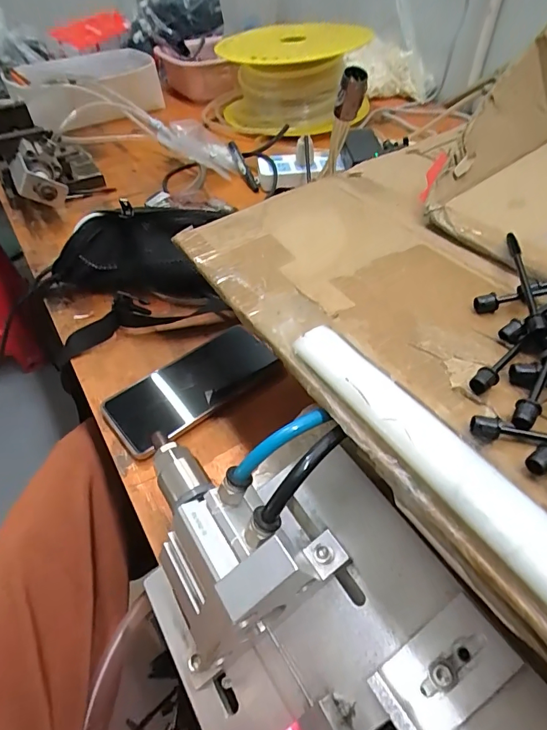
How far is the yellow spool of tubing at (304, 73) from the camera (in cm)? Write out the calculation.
Edge pixels: (216, 44), (369, 43)
Real size ≈ 28.6 cm
Size in pixels = √((369 − 216)² + (44 − 43)²) = 153 px
Focal length ≈ 440 px
Distance from the camera = focal length × real size ÷ size in pixels = 440 × 28.6 ÷ 153 = 82.2 cm
